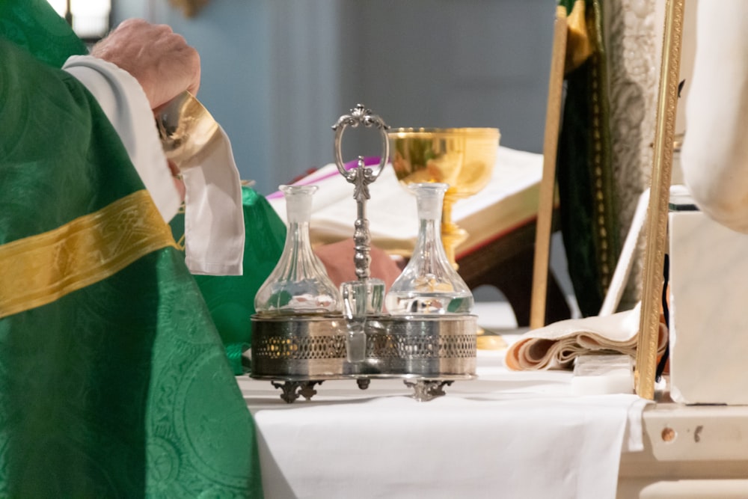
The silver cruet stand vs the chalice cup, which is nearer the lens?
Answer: That would be the silver cruet stand.
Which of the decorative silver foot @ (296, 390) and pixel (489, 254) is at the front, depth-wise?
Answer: It's the decorative silver foot @ (296, 390).
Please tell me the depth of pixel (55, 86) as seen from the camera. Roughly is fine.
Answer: Around 1.2 m.
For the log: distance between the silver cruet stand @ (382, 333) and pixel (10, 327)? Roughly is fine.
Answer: About 0.3 m apart.
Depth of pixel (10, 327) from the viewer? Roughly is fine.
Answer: Estimated at 1.2 m.
